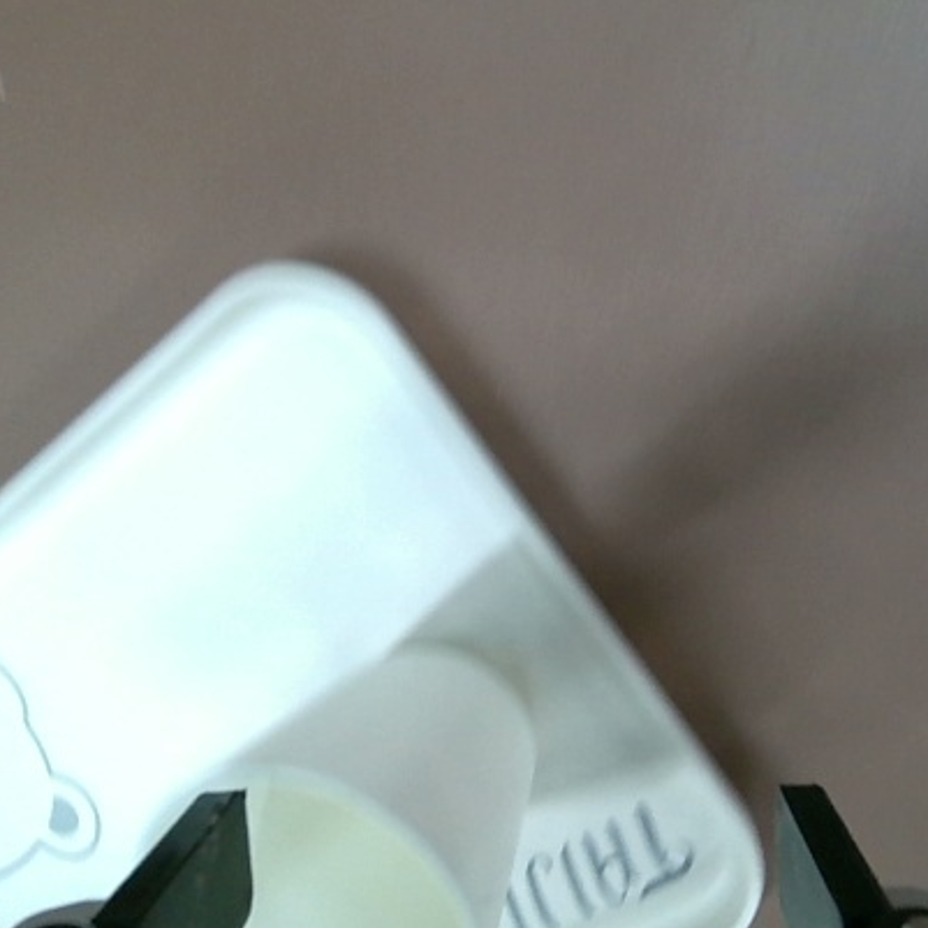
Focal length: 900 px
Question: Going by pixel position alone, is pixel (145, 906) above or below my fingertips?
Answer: Pixel (145, 906) appears below the fingertips in the 2D image.

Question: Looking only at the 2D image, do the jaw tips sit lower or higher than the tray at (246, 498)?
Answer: The jaw tips are lower in the 2D image.

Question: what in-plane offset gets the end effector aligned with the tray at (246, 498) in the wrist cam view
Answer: Just 79 mm to the left and 43 mm up.

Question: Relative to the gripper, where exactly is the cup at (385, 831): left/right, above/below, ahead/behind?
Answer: About 26 mm to the left, 11 mm down and 10 mm forward.

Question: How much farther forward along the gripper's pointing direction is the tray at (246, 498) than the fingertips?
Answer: Still 93 mm.

